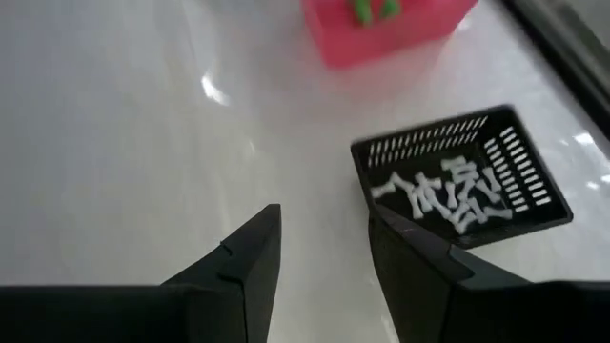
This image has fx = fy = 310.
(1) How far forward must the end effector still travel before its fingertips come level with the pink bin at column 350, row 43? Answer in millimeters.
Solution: About 256 millimeters
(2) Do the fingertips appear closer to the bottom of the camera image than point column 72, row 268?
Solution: No
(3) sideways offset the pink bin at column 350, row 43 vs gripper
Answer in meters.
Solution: 0.038 meters right
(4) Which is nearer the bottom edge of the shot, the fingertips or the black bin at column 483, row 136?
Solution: The fingertips
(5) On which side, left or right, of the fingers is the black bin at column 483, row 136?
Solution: Right
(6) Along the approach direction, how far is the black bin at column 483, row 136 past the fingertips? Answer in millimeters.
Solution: About 204 millimeters
